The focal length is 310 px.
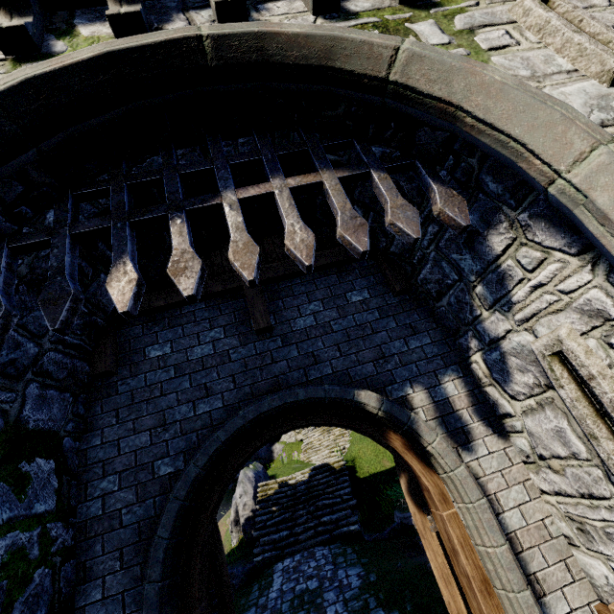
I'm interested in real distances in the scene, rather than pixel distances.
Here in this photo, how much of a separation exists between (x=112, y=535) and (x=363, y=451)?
13367mm

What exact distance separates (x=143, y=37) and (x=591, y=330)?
4.39 meters

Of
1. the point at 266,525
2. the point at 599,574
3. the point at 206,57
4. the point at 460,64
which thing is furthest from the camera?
the point at 266,525

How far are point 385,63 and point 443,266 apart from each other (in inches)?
90.2

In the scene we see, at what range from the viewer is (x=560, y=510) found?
3268 millimetres

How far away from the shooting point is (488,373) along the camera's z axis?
381 centimetres

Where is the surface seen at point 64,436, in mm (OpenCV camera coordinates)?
(-2736, 1457, 3467)

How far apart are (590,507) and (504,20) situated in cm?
500

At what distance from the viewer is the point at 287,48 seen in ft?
8.73

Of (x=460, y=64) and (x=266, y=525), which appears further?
(x=266, y=525)

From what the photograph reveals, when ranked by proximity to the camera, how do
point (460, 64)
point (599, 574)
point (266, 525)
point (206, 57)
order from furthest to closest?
point (266, 525) > point (599, 574) > point (206, 57) > point (460, 64)

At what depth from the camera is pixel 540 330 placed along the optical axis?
2.92 metres

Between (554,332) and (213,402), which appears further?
(213,402)

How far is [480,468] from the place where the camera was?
361 cm

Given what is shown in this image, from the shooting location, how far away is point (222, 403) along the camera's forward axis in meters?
3.91

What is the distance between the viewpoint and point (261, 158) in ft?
10.4

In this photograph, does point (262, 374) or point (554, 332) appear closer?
point (554, 332)

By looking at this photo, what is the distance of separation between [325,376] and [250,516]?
11.5 m

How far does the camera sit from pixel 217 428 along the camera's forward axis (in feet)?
12.4

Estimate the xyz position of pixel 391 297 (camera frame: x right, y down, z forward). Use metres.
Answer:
(1.28, -0.14, 4.62)

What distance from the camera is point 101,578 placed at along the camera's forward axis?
3.12m

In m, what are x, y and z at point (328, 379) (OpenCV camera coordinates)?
(0.29, 0.96, 4.06)

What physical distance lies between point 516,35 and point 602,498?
4.52 meters
